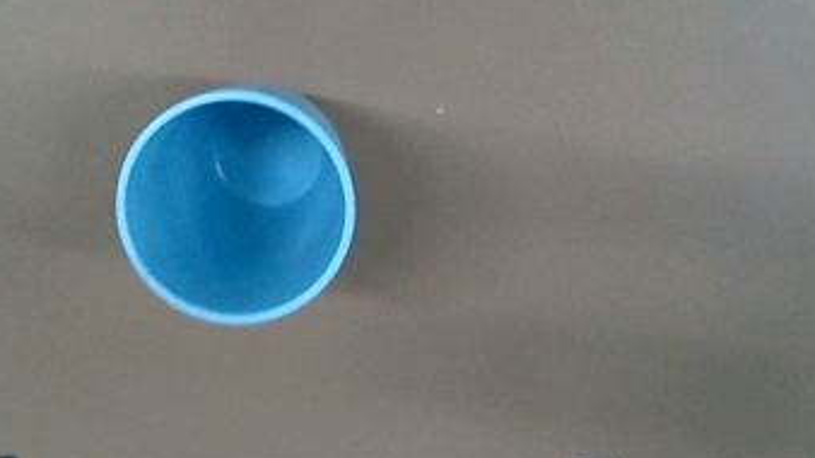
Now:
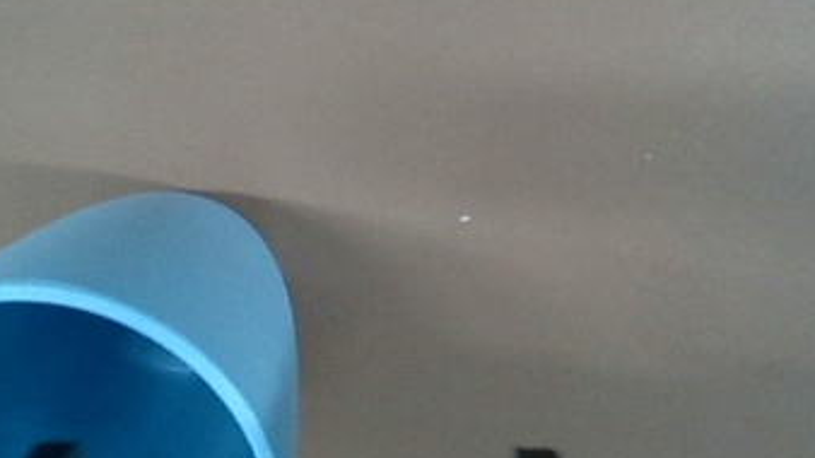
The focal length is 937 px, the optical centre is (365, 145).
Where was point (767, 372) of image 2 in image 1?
[622, 206]
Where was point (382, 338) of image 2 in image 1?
[390, 183]
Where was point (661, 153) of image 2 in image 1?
[556, 70]
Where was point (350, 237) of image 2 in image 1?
[372, 120]
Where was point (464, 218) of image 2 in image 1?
[440, 108]
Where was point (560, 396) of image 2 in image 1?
[498, 220]
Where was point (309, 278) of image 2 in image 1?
[347, 145]
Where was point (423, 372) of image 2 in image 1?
[414, 205]
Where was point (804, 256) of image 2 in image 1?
[642, 134]
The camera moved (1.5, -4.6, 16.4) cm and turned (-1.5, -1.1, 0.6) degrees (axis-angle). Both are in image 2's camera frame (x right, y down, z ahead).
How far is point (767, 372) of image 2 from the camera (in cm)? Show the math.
Match in image 1: (622, 206)
Lens distortion: small
With the camera's turn undone = (622, 206) rotated by (1.5, 1.1, -0.6) degrees = (642, 179)
Shift in y = 179 − 372 = -193 px
Pixels from centre = 179 − 145 = 34 px
Depth = (focal length × move down − pixels from centre × move ahead) ÷ shift = (937 × (-4.6) − 34 × 16.4) ÷ (-193) = (-4310.2 − 557.6) ÷ (-193) = -4867.8 ÷ (-193) = 25.2 cm
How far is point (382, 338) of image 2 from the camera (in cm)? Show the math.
Match in image 1: (390, 183)
Lens distortion: small
With the camera's turn undone = (390, 183) rotated by (1.5, 1.1, -0.6) degrees = (408, 158)
Shift in y = 158 − 338 = -180 px
Pixels from centre = 158 − 145 = 13 px
Depth = (focal length × move down − pixels from centre × move ahead) ÷ shift = (937 × (-4.6) − 13 × 16.4) ÷ (-180) = (-4310.2 − 213.2) ÷ (-180) = -4523.4 ÷ (-180) = 25.1 cm
